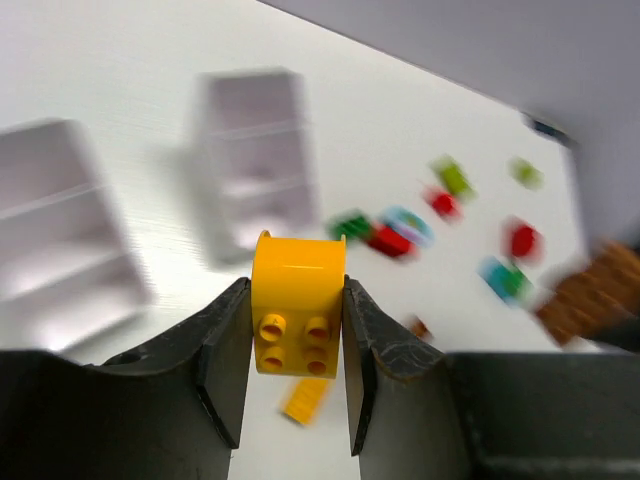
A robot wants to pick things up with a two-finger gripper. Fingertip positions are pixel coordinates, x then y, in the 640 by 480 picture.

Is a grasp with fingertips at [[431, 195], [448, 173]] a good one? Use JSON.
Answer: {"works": false, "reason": "finger_hits_object"}

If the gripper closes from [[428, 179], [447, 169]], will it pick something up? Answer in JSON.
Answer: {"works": false, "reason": "finger_hits_object"}

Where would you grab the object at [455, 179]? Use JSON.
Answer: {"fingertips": [[436, 170], [474, 193]]}

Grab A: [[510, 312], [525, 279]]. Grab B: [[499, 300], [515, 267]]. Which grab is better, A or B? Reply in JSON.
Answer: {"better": "B", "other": "slips"}

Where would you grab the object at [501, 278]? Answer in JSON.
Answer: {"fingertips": [[500, 259], [512, 307]]}

